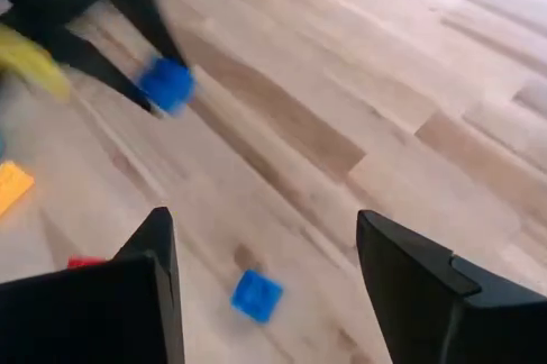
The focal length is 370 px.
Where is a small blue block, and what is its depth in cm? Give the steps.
Pixel: (258, 291)
Edges: (237, 285), (275, 307)
Span in pixels = √((275 - 237)² + (307 - 285)²) = 44 px
Real span ≈ 3.6 cm
Distance from the camera = focal length · real span / span in pixels = 370 · 3.6 / 44 = 30.3 cm
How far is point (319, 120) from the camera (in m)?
0.380
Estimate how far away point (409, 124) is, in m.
0.361
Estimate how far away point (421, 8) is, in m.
0.420
